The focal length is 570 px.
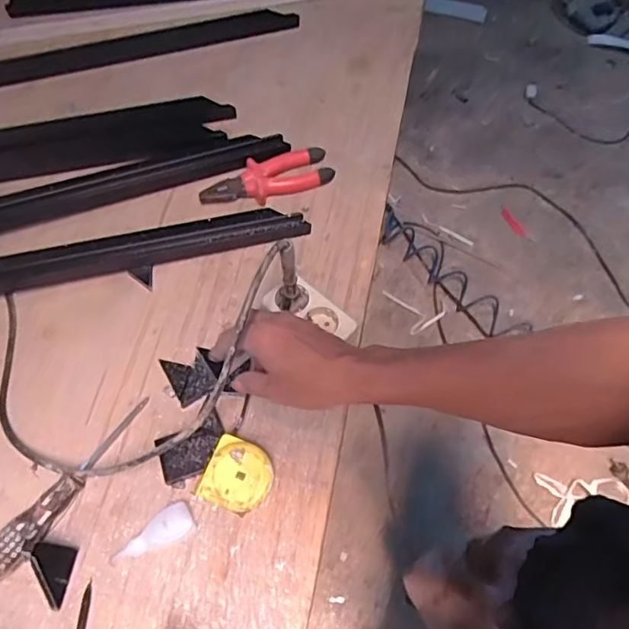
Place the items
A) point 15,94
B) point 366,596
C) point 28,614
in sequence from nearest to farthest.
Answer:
point 28,614 < point 15,94 < point 366,596

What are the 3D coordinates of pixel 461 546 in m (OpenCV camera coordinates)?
(0.336, 0.529, 1.302)

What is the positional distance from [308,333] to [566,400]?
0.703 feet

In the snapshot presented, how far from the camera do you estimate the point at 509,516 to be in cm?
134.8

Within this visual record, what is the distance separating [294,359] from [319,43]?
61.4cm

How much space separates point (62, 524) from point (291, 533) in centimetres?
22.8

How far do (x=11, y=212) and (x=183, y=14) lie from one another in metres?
0.452

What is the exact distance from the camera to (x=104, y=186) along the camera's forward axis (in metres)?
0.739

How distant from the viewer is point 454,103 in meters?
1.911

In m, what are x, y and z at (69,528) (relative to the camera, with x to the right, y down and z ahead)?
(-0.243, 0.212, 0.566)

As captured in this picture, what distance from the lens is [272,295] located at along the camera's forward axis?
2.087 ft

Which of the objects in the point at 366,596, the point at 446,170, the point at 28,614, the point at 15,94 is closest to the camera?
the point at 28,614

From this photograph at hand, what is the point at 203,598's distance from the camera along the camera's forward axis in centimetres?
53.3

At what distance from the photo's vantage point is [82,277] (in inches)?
27.36

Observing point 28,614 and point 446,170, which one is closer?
point 28,614

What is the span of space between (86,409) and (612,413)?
515mm

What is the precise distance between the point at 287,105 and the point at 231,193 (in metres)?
0.195

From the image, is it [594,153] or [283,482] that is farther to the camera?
[594,153]

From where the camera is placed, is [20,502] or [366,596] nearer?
[20,502]

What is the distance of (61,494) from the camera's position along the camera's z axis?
0.557 meters

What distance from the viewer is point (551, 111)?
6.209ft

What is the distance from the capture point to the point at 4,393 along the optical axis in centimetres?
63.6

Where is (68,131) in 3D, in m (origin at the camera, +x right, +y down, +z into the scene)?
(-0.342, -0.254, 0.792)
